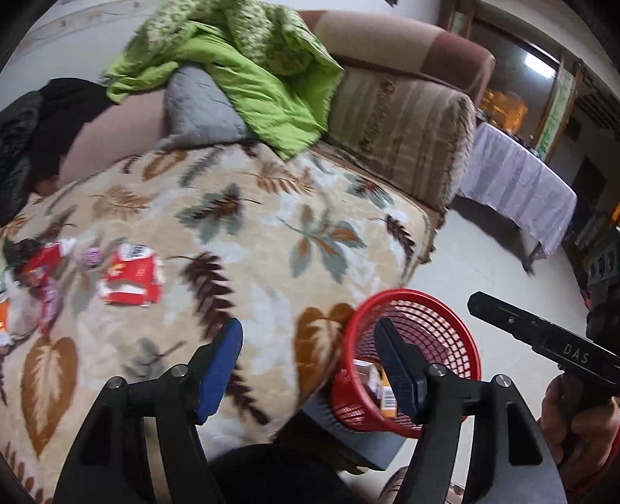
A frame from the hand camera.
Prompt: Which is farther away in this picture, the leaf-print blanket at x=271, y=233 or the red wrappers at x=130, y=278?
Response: The leaf-print blanket.

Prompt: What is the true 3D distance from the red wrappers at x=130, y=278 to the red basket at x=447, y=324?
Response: 0.442 m.

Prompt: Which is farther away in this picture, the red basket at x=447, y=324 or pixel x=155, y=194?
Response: Pixel x=155, y=194.

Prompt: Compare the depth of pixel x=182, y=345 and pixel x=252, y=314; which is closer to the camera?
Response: Pixel x=182, y=345.

